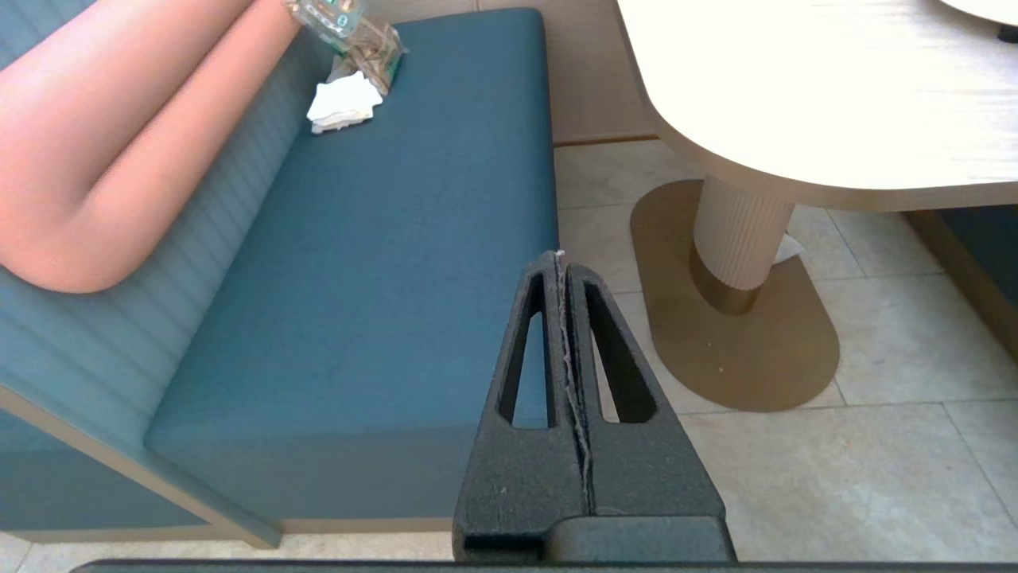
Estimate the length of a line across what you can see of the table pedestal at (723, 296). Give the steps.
True size ≈ 39.5 cm
Edge pixels: (648, 312), (809, 279)
Size in pixels = √((809 - 648)² + (312 - 279)²) = 164 px
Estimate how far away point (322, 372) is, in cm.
63.8
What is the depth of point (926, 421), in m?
0.977
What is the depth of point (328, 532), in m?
0.919
